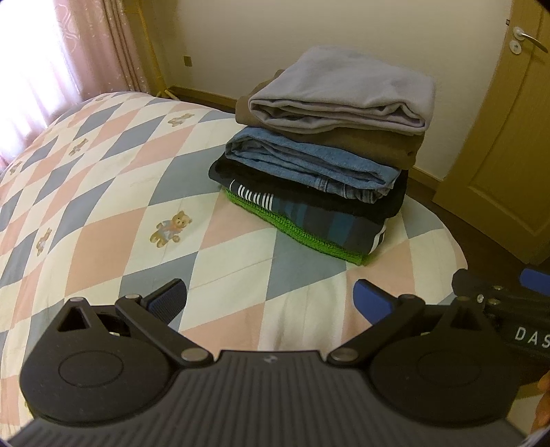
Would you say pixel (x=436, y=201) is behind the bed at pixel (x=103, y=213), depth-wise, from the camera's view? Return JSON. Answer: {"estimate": true}
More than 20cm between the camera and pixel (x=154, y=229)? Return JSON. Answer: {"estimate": true}
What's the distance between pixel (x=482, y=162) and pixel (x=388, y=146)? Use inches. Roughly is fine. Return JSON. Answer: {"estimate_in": 40}
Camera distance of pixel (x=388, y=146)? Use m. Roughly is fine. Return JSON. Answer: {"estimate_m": 0.24}
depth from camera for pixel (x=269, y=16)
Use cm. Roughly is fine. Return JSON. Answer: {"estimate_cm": 103}
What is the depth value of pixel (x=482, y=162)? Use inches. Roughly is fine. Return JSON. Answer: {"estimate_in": 32}
